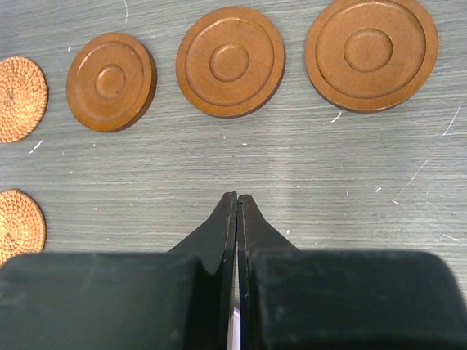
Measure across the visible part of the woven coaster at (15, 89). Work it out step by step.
Actual span ≈ 10.6 cm
Opposite edges: (16, 56), (16, 141)
Apparent span = 141 - 56 = 85 px
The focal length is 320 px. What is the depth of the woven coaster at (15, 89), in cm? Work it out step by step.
Depth = focal length * actual span / apparent span = 320 * 10.6 / 85 = 39.9 cm
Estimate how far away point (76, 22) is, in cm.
37.7
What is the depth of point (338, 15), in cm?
28.6
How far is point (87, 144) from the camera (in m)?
0.358
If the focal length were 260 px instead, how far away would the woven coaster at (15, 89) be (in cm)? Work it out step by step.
Depth = focal length * actual span / apparent span = 260 * 10.6 / 85 = 32.4 cm
